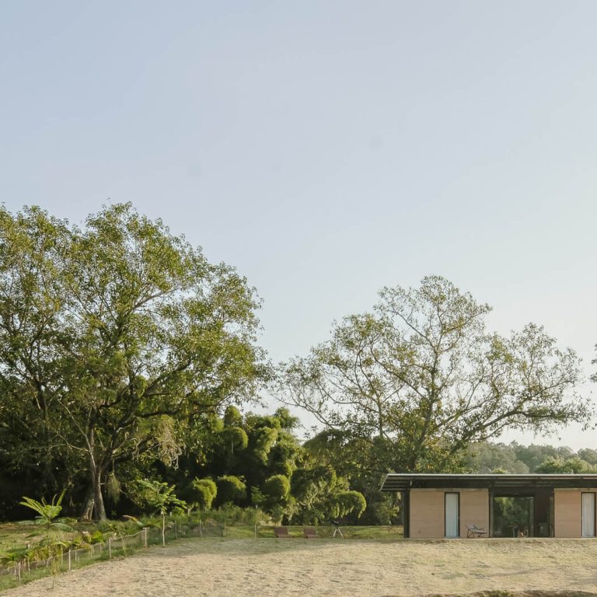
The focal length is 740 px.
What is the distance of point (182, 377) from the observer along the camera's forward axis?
29.4 m

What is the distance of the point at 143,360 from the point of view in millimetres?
29672

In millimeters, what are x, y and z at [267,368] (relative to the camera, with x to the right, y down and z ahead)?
(-1370, 3028, 32000)

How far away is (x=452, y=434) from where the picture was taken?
32031 millimetres

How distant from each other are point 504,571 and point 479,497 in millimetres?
7198

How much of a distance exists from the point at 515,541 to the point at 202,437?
14.1 metres

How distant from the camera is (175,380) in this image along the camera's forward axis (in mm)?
29672

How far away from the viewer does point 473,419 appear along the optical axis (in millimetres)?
31828

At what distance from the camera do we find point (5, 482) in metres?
32.4

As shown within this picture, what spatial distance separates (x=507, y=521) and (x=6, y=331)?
26.4 metres

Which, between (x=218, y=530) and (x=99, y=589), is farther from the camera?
(x=218, y=530)

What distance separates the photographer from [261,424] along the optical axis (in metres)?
35.7

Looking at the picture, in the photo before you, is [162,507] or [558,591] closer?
[558,591]

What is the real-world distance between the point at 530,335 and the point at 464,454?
591 centimetres

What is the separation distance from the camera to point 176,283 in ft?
100

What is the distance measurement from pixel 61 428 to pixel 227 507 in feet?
25.2

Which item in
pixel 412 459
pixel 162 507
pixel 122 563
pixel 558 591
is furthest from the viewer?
pixel 412 459

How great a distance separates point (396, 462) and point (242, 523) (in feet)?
23.1

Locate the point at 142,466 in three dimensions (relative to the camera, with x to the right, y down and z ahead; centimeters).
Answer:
(-711, 768, 3353)

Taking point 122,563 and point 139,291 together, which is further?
point 139,291

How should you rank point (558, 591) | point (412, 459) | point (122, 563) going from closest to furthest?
point (558, 591)
point (122, 563)
point (412, 459)

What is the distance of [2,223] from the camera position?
2822cm

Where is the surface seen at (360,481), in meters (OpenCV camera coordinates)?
(2.88, 8.54, 34.28)
